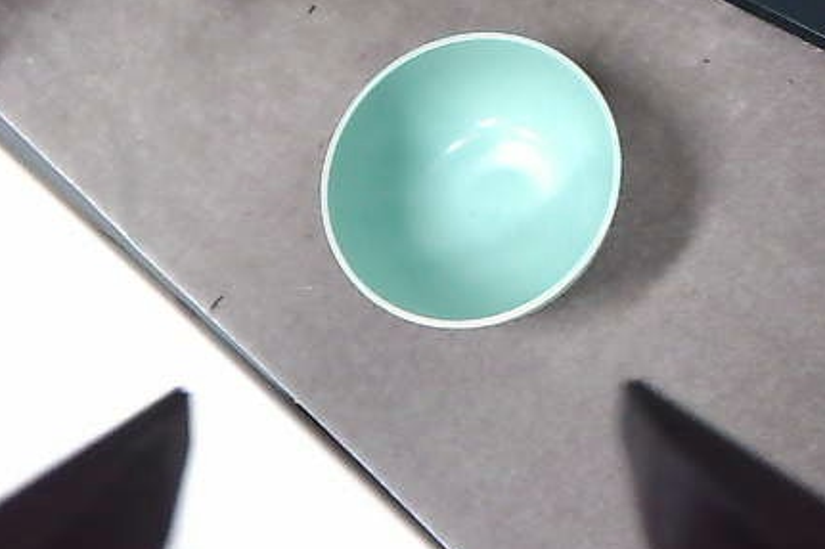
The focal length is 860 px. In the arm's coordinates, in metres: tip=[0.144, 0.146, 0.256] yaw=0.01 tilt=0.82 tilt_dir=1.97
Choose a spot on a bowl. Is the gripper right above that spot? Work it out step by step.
Bowl: pixel (471, 178)
Going straight down, the gripper lands at: (638, 494)
Gap right in the picture ≈ -0.060 m
Gap up in the picture ≈ 0.136 m
Picture right, in the arm's axes = (cos(yaw), sin(yaw)) = (cos(0.01), sin(0.01)) = (1.000, 0.010)
Picture up, in the arm's axes = (-sin(yaw), cos(yaw)) = (-0.010, 1.000)
Move = gap right × picture right + gap up × picture up = -0.060 × (1.000, 0.010) + 0.136 × (-0.010, 1.000) = (-0.061, 0.135) m
New position = tip + move = (0.144, 0.146) + (-0.061, 0.135) = (0.083, 0.281) m
Length of the move = √((-0.061)² + 0.135²) = 0.148 m
Lined up (within 0.02 m)? 0.148 ≥ 0.02, so no
